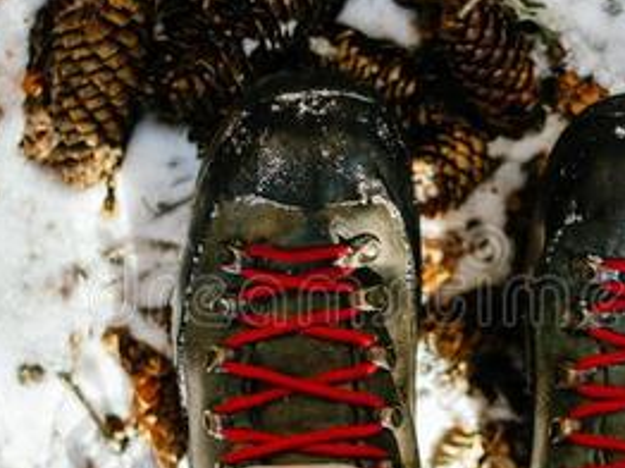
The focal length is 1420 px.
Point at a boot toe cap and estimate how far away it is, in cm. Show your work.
Pixel: (311, 146)
Opposite edges: (213, 146), (404, 146)
Apparent span = 404 - 213 = 191 px
True span ≈ 8.8 cm
Depth = focal length · true span / apparent span = 1420 · 8.8 / 191 = 65.4 cm
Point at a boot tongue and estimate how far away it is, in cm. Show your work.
Pixel: (301, 361)
Opposite edges: (299, 235), (304, 462)
Apparent span = √((304 - 299)² + (462 - 235)²) = 227 px
True span ≈ 10.3 cm
Depth = focal length · true span / apparent span = 1420 · 10.3 / 227 = 64.4 cm
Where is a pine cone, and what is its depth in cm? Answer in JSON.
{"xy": [84, 32], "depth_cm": 67.5}
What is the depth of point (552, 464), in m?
0.650
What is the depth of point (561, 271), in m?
0.669
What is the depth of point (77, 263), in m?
0.710
